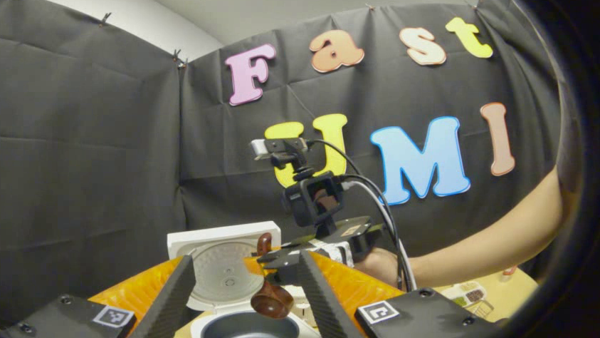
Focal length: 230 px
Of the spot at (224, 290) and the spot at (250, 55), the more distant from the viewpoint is the spot at (250, 55).
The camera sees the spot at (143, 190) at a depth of 80.9 centimeters.
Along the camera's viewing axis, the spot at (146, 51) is 92.7 centimeters out.
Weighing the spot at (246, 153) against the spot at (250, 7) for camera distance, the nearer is the spot at (246, 153).
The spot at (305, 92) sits 96.3 centimeters from the camera.
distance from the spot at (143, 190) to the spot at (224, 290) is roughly 64.3 centimeters
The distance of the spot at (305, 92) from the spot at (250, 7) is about 185.0 centimeters.
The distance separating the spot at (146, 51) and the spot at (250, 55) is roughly 63.2 centimeters.
